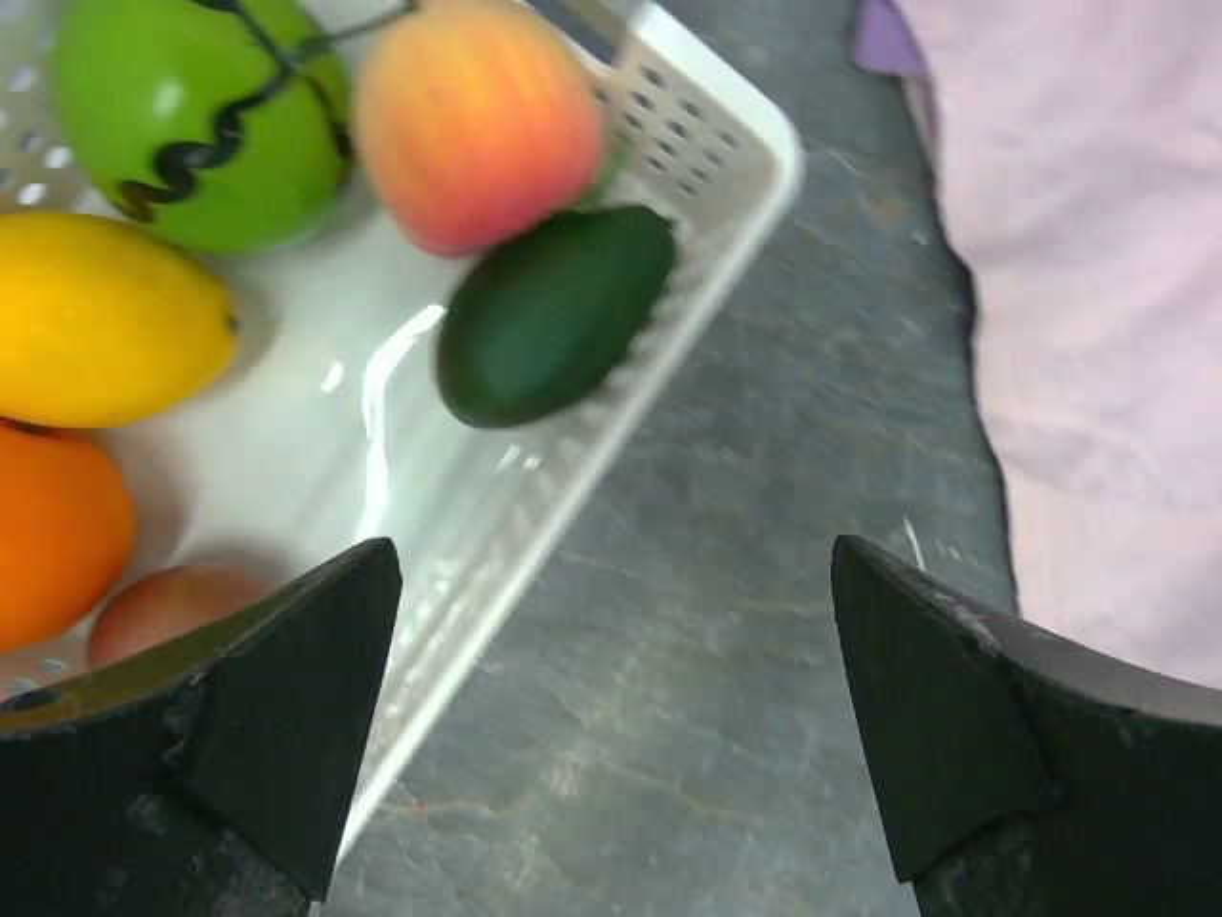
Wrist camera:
Distance of the orange round fruit seen at (58, 526) from the lens?
a. 156 mm b. 109 mm c. 223 mm
=> c
Can the hand, opened 23 mm, get around the dark green avocado?
a. No b. Yes
=> a
What's the straight distance from the dark green avocado seen at (554, 316) over to the bright green round fruit seen at (191, 106)?
a. 192 mm b. 112 mm
=> b
When you look at this photo, can you tell me which of the two, the peach-coloured round fruit seen at (478, 115) or the brownish fruit seen at (163, 608), is positioned farther away from the camera that took it?
a. the peach-coloured round fruit b. the brownish fruit
=> b
How far does the yellow lemon lie from the point of view of this shot?
a. 326 mm b. 215 mm
=> b
Figure out whether the bright green round fruit seen at (191, 106) or the white slotted plastic basket is nearer the camera.
a. the bright green round fruit b. the white slotted plastic basket
=> a
